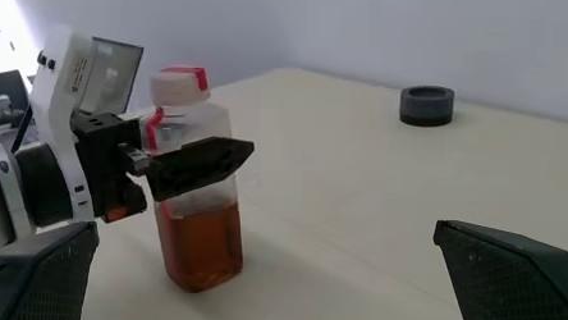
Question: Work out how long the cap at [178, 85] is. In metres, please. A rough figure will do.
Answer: 0.03 m

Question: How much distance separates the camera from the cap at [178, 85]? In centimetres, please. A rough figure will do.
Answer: 30 cm

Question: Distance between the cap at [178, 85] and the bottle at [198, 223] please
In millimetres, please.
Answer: 97 mm

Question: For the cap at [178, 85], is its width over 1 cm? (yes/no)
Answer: yes

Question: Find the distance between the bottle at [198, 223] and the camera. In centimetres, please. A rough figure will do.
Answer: 34 cm

